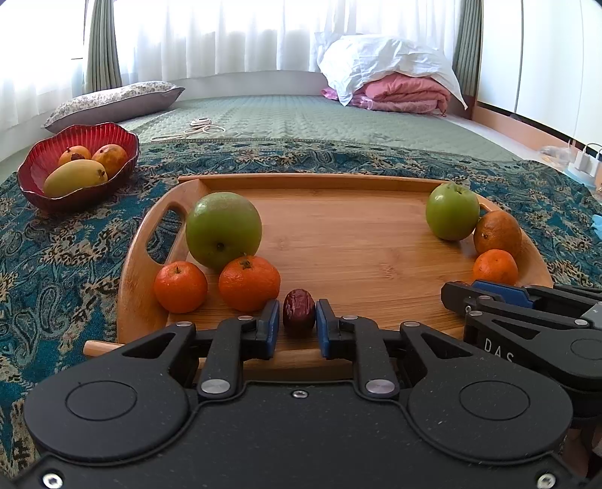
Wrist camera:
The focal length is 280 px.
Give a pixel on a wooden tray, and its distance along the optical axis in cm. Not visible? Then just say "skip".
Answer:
(338, 240), 25 centimetres
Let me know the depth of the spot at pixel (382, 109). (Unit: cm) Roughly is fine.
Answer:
Somewhere near 113 centimetres.
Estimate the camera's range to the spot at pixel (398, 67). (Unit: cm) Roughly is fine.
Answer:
Roughly 109 centimetres.
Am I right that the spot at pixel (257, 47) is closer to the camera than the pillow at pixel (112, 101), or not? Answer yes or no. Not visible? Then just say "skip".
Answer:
no
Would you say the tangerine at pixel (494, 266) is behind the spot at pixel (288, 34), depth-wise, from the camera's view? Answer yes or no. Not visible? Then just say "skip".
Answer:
no
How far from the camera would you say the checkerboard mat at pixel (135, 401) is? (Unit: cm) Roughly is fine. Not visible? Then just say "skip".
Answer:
skip
